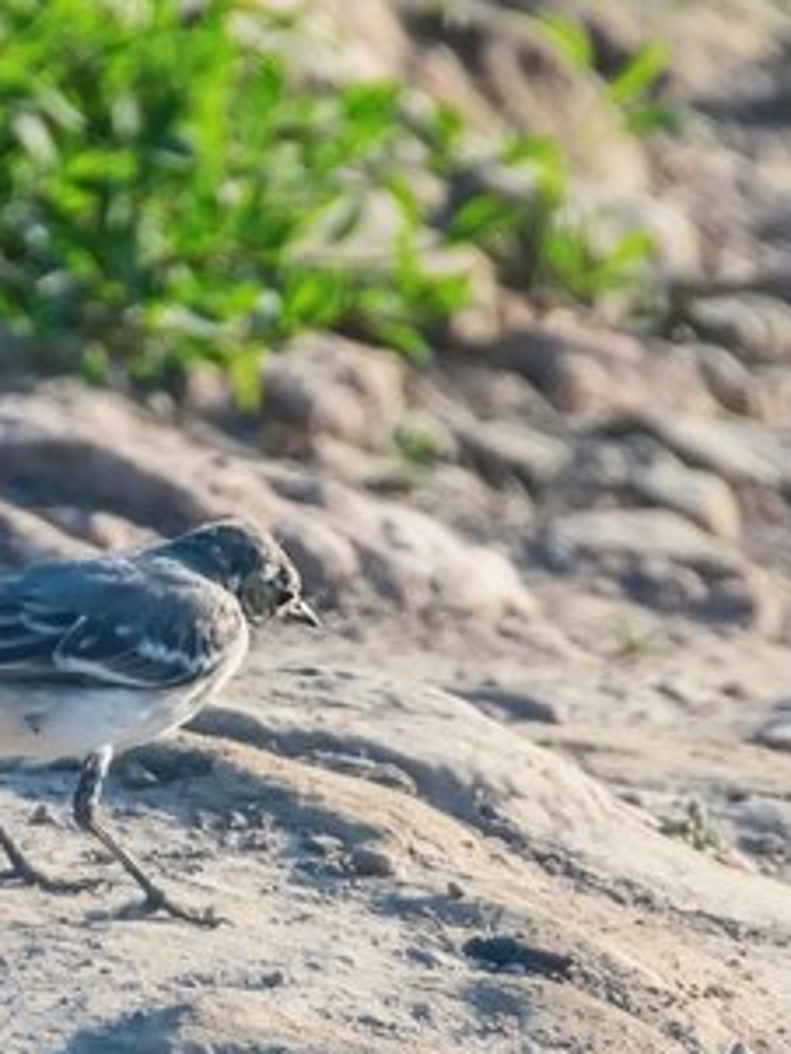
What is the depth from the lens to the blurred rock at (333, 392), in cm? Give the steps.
Opposite edges: (260, 398), (407, 398)
Real span across the view: about 35.6 cm
Apparent span = 407 - 260 = 147 px
Focal length: about 4300 px
Distance from the camera = focal length * real span / apparent span = 4300 * 35.6 / 147 = 1041.4 cm
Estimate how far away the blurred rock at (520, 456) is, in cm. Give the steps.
Opposite edges: (453, 428), (568, 467)
Real span across the view: about 29.7 cm
Apparent span = sqrt((568 - 453)^2 + (467 - 428)^2) = 121 px
Distance from the camera = focal length * real span / apparent span = 4300 * 29.7 / 121 = 1055.5 cm
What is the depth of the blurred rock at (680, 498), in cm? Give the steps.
Opposite edges: (632, 470), (741, 525)
Real span across the view: about 30.2 cm
Apparent span = sqrt((741 - 632)^2 + (525 - 470)^2) = 122 px
Distance from the camera = focal length * real span / apparent span = 4300 * 30.2 / 122 = 1064.4 cm
